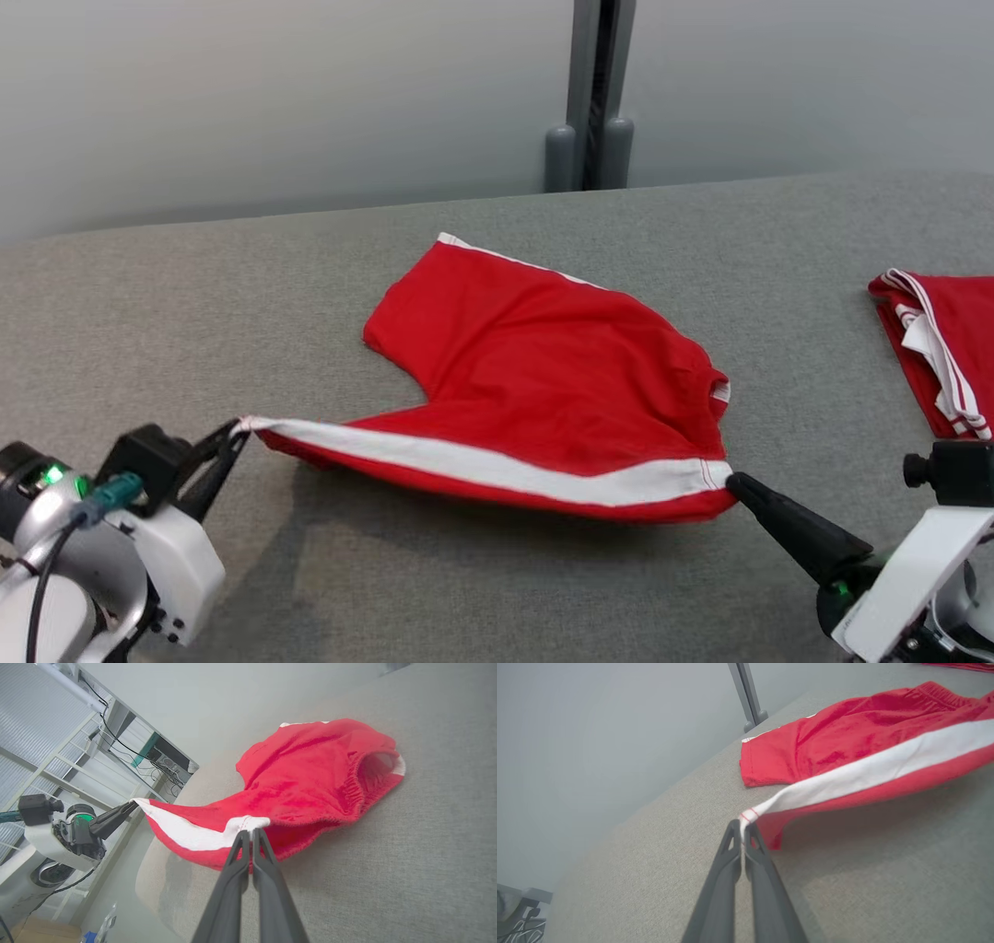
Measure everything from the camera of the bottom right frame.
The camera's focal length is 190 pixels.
**Question:** Which of these two is further from the camera: the surface at x=597, y=744, the garment at x=858, y=748?
**Answer:** the surface at x=597, y=744

**Question:** How far does the camera sit from the surface at x=638, y=794?
**Answer:** 62.4cm

**Question:** What distance is there between the surface at x=852, y=878 and the surface at x=638, y=794?
**Answer:** 63.5cm

**Question:** What's the depth of the surface at x=874, y=840 in this frame?
**Answer:** 20.0cm

**Question:** Looking at this photo, is the surface at x=852, y=878 or the surface at x=797, y=797 farther from where the picture was taken?
**Answer:** the surface at x=852, y=878

